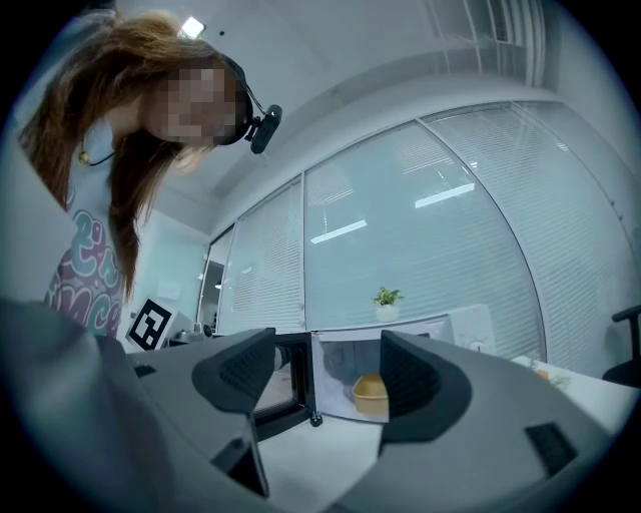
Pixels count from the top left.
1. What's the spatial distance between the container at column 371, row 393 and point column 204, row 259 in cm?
About 267.6 cm.
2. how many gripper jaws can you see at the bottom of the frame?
There are two gripper jaws.
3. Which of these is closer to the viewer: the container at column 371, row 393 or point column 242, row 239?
The container at column 371, row 393.
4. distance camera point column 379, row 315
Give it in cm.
About 36.3 cm.
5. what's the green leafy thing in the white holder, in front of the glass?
a small potted plant
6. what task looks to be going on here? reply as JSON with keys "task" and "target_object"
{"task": "using the gripper to move a basket in or out of an open microwave-like appliance", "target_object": "yellow basket"}
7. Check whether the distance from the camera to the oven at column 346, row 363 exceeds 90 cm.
No.
